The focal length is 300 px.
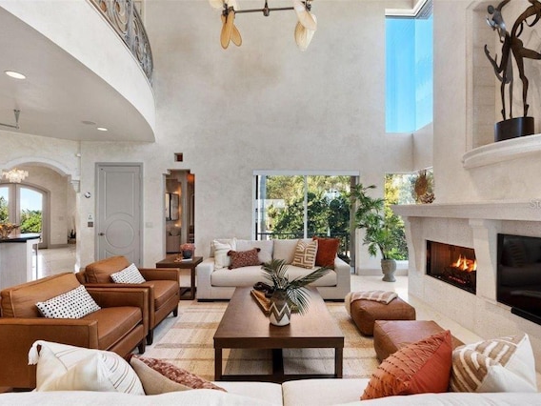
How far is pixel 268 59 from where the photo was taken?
6.36 meters

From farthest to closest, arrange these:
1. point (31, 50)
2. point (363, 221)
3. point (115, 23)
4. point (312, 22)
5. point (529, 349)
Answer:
point (363, 221)
point (115, 23)
point (312, 22)
point (31, 50)
point (529, 349)

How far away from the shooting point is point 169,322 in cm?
377

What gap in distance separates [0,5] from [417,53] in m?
6.53

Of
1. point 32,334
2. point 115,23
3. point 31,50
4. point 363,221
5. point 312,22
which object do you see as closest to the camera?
point 32,334

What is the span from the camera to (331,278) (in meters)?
4.48

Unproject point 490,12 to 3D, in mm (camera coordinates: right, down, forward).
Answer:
(2265, -1959, 3050)

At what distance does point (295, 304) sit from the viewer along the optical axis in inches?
100

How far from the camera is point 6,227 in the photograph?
4.34 meters

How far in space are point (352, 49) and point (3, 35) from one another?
574 cm

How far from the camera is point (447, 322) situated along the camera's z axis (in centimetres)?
362

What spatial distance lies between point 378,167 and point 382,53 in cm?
239

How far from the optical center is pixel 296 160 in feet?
20.8

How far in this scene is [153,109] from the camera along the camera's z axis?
19.8 feet

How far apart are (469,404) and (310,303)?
2309 millimetres

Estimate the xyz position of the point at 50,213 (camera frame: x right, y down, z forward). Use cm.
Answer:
(-803, 36, 1142)

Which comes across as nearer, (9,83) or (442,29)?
(9,83)

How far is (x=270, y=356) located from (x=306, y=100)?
506 cm

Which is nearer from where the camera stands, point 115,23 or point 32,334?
point 32,334

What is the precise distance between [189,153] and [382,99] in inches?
166

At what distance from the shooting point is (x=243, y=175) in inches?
250

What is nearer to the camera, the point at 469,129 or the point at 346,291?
the point at 469,129

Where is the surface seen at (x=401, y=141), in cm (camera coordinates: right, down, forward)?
(276, -129, 629)
